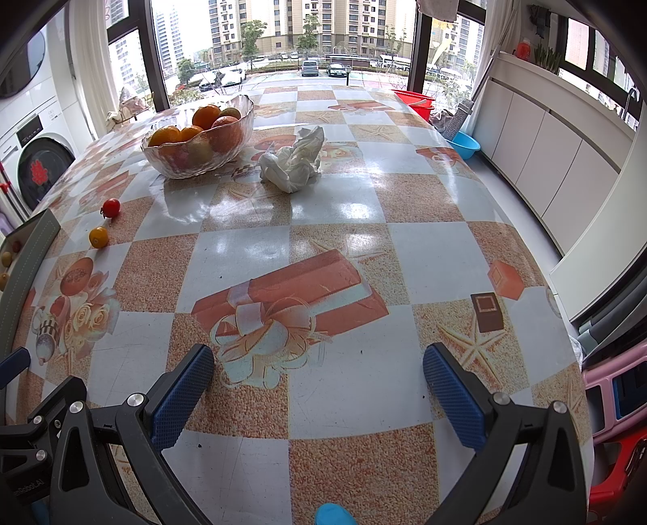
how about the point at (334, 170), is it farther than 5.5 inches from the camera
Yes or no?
Yes
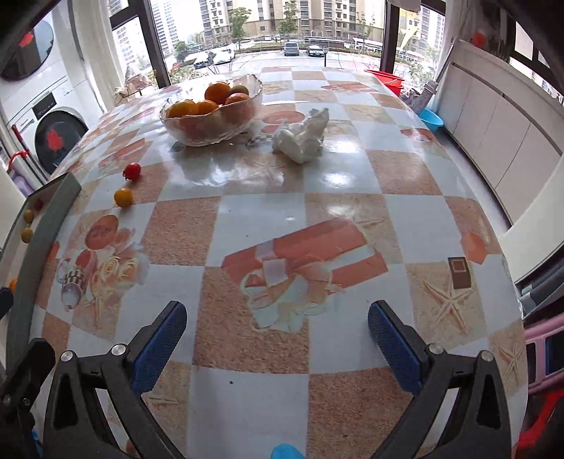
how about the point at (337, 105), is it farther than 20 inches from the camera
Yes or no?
No
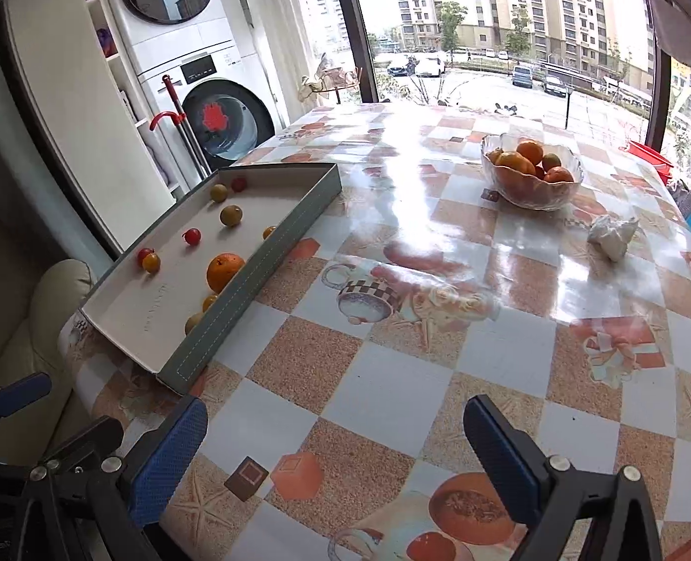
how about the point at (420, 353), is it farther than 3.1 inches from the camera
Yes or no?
Yes
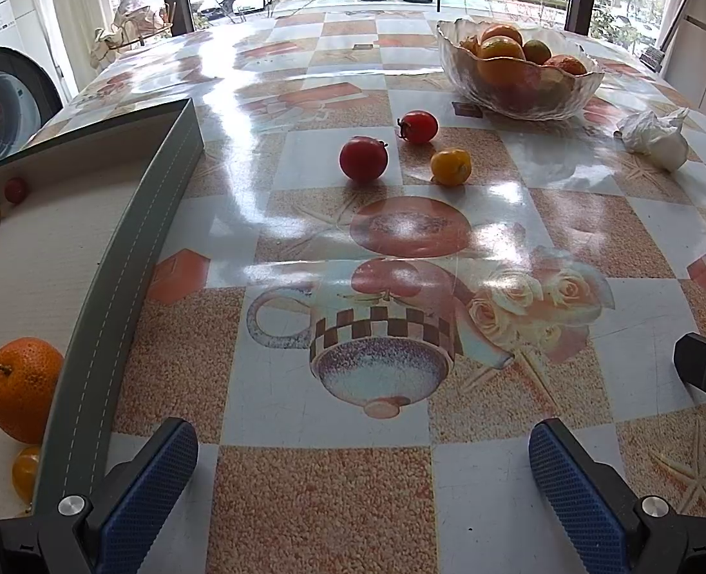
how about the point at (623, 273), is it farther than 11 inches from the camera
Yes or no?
No
